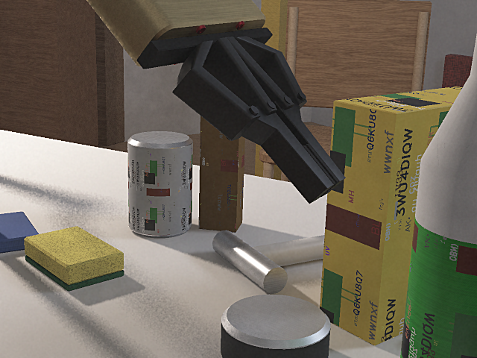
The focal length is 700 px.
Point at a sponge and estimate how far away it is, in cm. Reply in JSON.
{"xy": [74, 257], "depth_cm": 66.9}
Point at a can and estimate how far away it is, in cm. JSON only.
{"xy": [159, 183], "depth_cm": 77.5}
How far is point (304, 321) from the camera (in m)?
0.54
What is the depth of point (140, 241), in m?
0.79
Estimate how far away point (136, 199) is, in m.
0.79
